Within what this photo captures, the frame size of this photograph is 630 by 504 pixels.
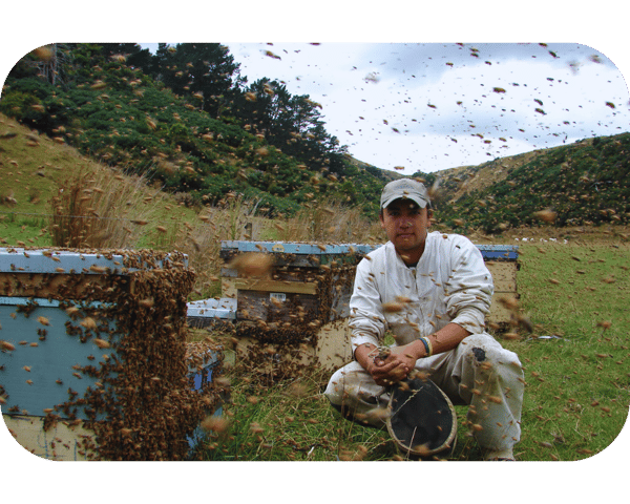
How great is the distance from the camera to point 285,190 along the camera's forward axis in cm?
1242

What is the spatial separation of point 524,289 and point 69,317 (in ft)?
26.8

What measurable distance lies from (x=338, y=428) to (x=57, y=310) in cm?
202

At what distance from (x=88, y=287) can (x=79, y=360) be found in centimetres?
36

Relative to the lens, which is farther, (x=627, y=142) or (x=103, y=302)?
(x=627, y=142)

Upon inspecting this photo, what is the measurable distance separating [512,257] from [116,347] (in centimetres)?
510

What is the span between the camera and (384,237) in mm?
8836

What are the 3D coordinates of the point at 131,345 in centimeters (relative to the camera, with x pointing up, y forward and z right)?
(-46, 220, -90)

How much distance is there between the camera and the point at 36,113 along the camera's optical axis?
514 inches

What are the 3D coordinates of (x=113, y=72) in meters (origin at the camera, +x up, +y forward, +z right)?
(6.46, 16.17, -7.26)

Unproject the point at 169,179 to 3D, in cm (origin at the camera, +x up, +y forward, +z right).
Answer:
(207, 1270, -412)

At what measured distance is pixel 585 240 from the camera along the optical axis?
6.77 meters

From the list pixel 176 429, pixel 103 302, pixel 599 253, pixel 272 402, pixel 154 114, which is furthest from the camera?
pixel 154 114

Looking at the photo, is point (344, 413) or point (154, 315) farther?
point (344, 413)

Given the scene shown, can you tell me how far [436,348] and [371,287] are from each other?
23.4 inches

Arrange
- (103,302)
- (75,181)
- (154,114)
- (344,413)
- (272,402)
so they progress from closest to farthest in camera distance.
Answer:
(103,302), (344,413), (272,402), (75,181), (154,114)

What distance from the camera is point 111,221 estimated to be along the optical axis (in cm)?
473

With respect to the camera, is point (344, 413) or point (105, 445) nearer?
point (105, 445)

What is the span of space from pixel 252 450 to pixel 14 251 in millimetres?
1821

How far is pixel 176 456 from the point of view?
2.54 m

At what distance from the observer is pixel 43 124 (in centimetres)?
1384

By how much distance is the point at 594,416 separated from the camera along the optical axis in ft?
11.5

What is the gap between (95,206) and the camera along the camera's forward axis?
15.4ft
